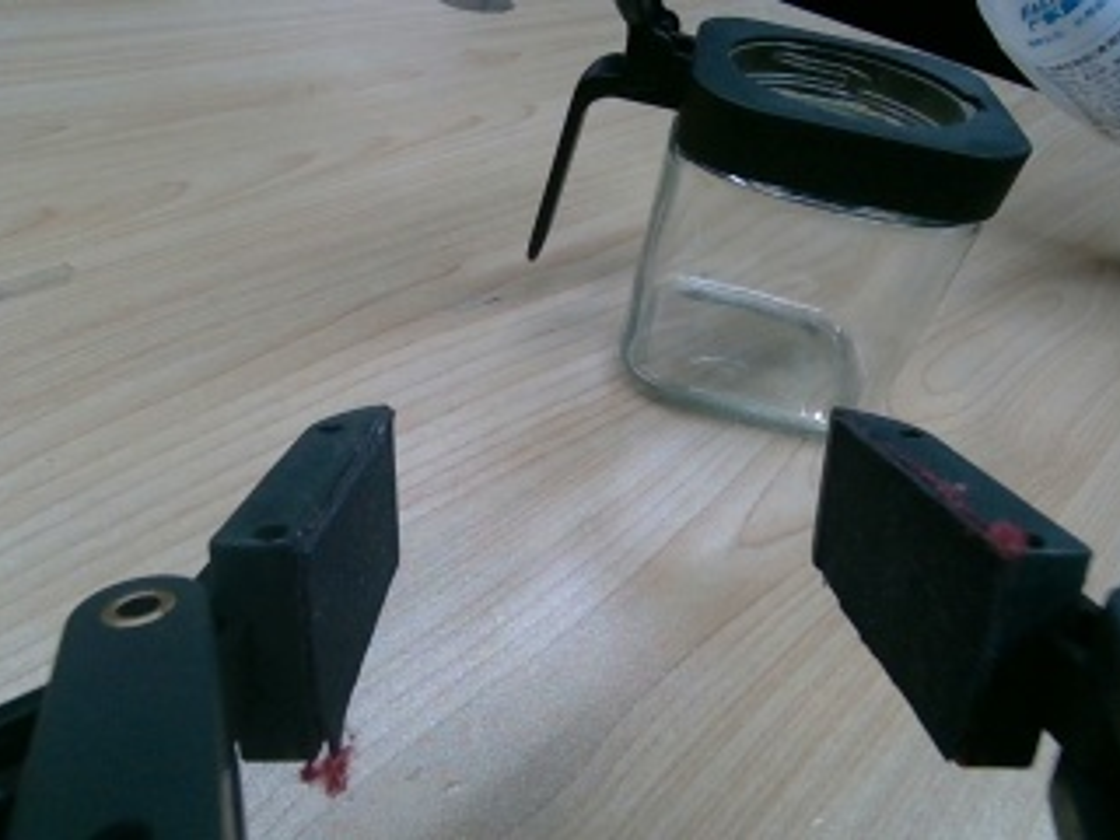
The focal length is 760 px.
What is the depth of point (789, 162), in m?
0.154
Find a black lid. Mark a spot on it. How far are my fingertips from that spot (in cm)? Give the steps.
Where the fingertips would meet: pixel (605, 464), depth ≈ 11.2 cm
Black lid: pixel (859, 124), depth ≈ 15.0 cm
Forward = object depth - fingertip depth = 15.0 - 11.2 = 3.8 cm
Right of the fingertips ≈ 5.4 cm
Down from the fingertips ≈ -6.5 cm
Straight-line distance = √(forward² + right² + down²) = √(3.8² + 5.4² + (-6.5)²) = 9.3 cm
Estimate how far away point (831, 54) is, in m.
0.193
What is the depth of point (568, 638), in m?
0.149
